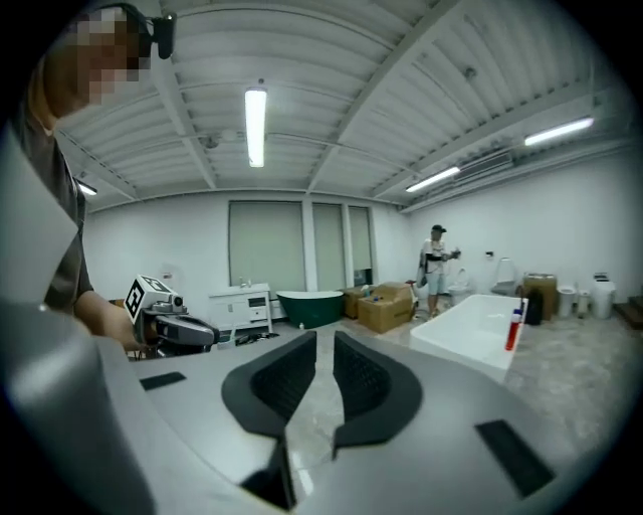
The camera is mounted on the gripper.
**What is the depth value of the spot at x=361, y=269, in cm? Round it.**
About 395 cm.

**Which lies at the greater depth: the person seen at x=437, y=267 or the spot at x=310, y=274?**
The spot at x=310, y=274.

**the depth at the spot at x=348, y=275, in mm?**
About 3642 mm.

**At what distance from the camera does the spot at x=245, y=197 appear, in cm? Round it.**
About 286 cm.

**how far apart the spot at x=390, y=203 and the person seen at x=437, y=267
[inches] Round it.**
About 101 in.

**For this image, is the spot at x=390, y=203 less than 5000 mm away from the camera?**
Yes.

